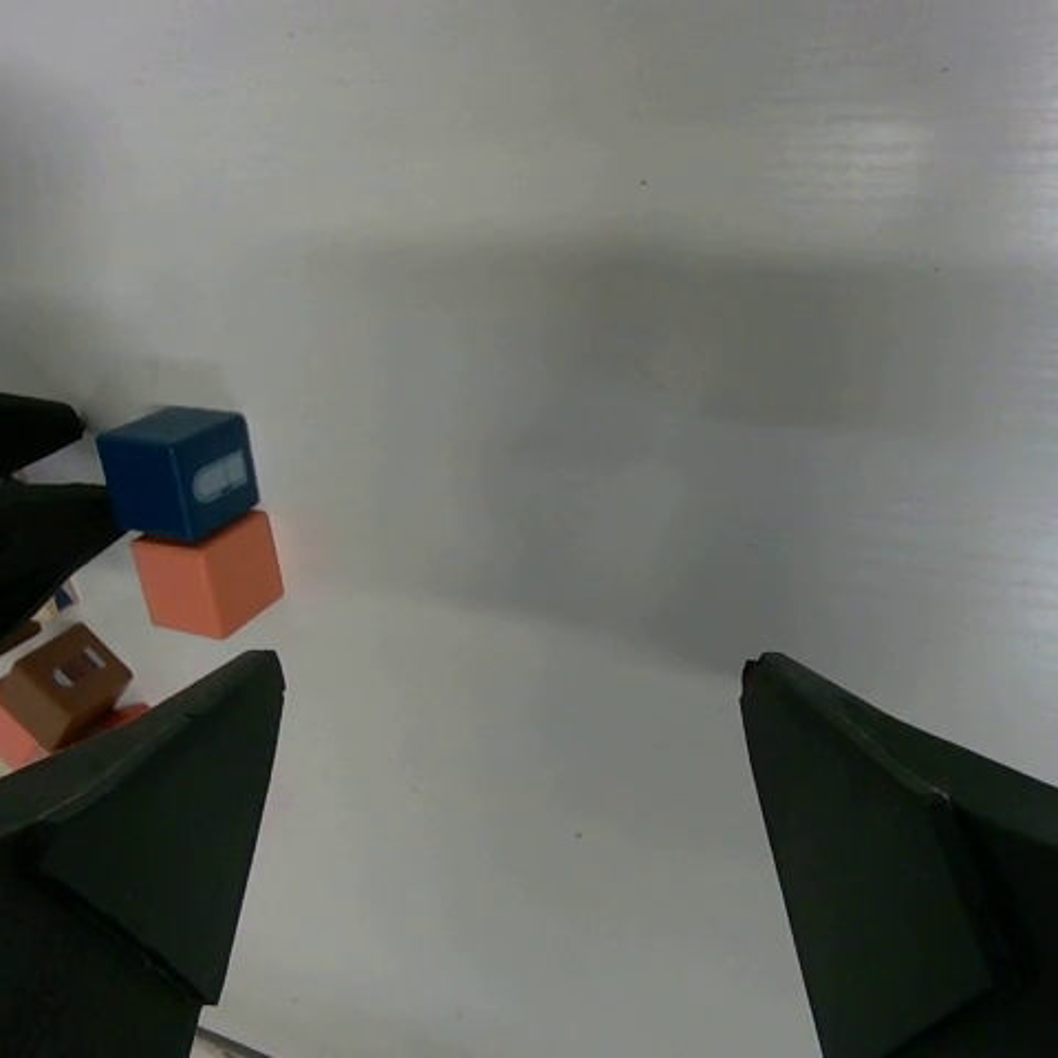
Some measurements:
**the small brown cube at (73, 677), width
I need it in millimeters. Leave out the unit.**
40

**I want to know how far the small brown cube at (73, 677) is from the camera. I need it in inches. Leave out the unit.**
12.5

